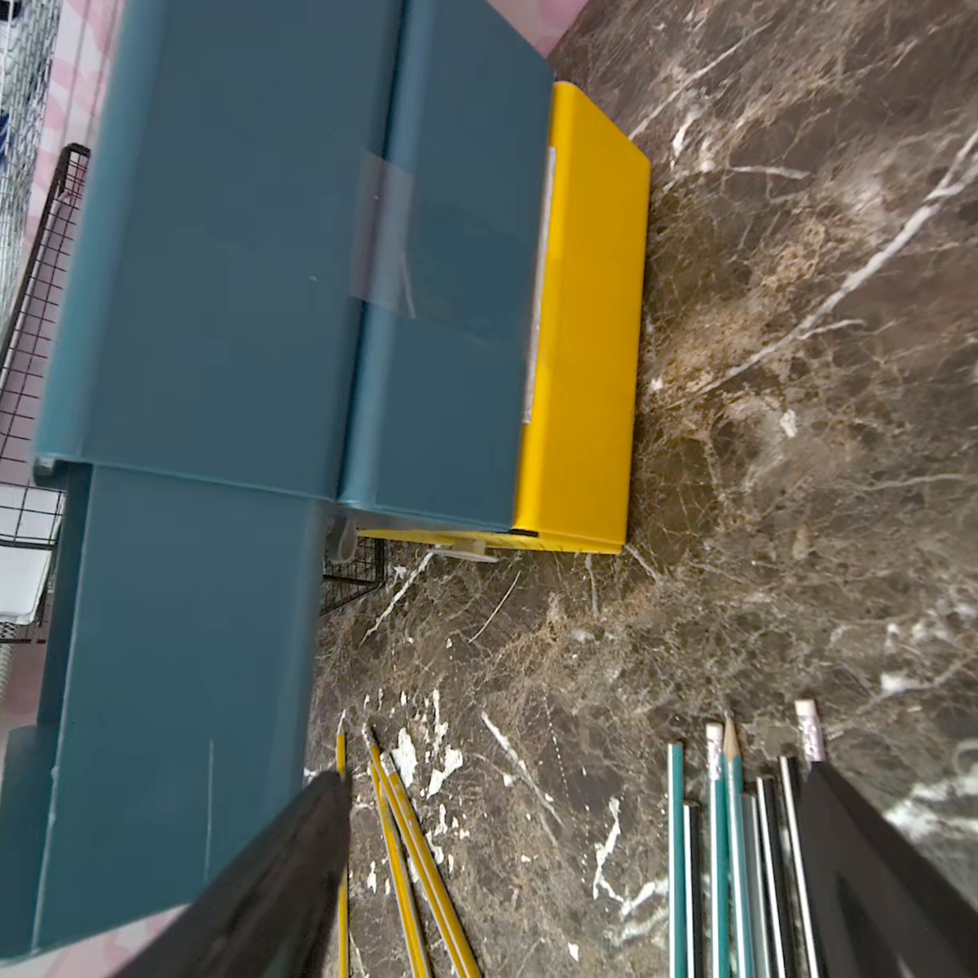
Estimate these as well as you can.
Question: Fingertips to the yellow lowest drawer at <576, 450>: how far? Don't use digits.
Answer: Seventeen centimetres.

